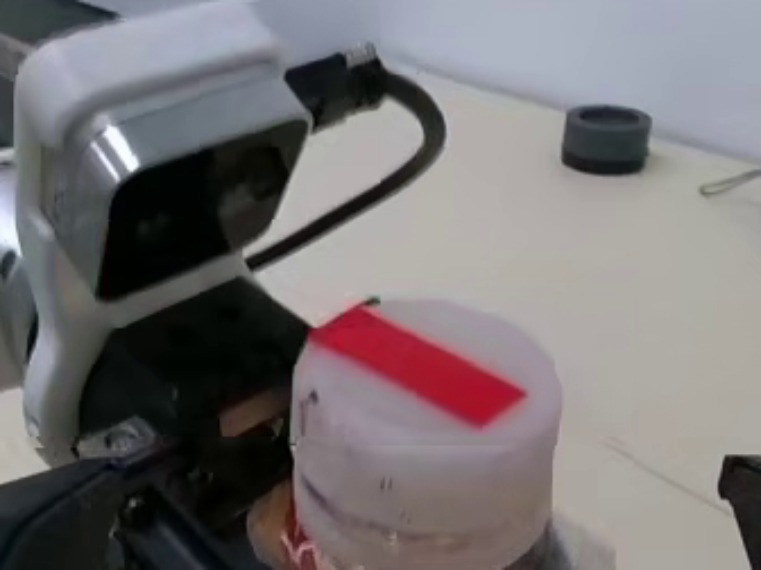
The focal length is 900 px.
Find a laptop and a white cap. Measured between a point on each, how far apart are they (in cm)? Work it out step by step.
Laptop: pixel (23, 16), depth ~ 96.0 cm
White cap: pixel (417, 496), depth ~ 12.4 cm
Gap across the image ~ 55.3 cm
Depth gap = 96.0 - 12.4 = 83.6 cm
Total distance = sqrt(gap across the image**2 + depth gap**2) = sqrt(55.3**2 + 83.6**2) = 100.2 cm
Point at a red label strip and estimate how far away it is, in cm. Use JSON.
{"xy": [372, 342], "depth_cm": 13.7}
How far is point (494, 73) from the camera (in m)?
0.800
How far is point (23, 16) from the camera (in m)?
0.960
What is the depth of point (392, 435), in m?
0.122
